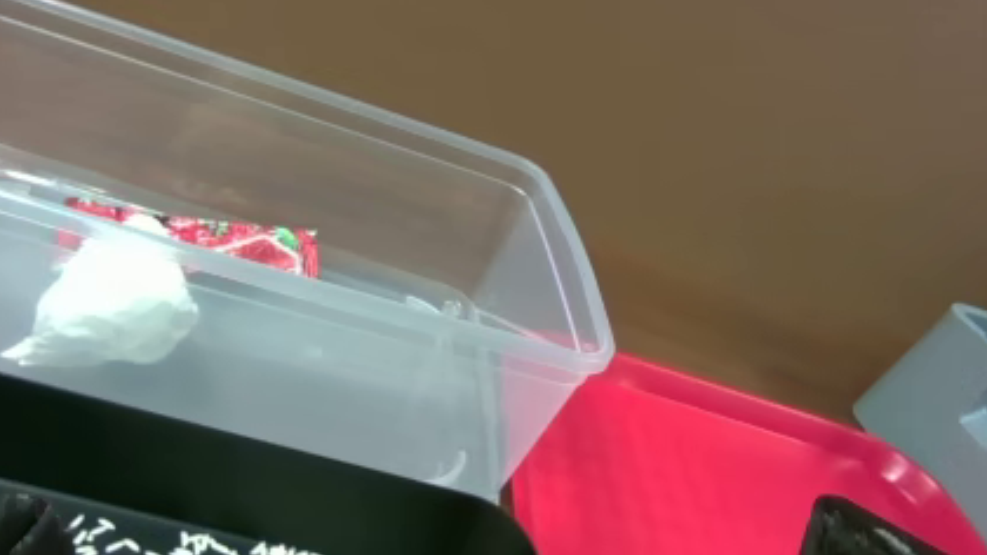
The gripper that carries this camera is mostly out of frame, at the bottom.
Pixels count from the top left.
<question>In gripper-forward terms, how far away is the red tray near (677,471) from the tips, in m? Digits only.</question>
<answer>0.250</answer>
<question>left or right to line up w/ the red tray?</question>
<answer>right</answer>
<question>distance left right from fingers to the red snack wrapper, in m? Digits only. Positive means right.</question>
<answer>-0.081</answer>
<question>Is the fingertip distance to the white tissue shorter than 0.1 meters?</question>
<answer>No</answer>
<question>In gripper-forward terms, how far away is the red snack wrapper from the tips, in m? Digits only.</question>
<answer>0.313</answer>
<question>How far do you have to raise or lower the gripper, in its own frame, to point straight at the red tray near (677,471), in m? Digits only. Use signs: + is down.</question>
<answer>0.209</answer>
